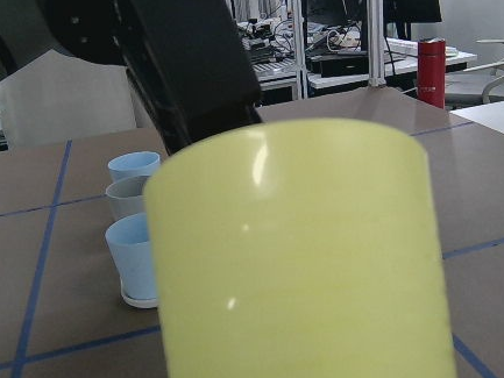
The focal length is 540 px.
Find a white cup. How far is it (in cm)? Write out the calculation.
Position in the image: (127, 237)
Opposite edges: (124, 218), (137, 307)
Span in pixels = √((137 − 124)² + (307 − 218)²) = 90 px
Actual span ≈ 9.9 cm
Distance from the camera = focal length × actual span / span in pixels = 540 × 9.9 / 90 = 59.4 cm
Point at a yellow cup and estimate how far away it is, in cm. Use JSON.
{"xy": [306, 319], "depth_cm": 14.1}
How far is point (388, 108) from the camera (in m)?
1.211
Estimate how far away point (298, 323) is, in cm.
14.1
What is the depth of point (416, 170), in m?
0.164
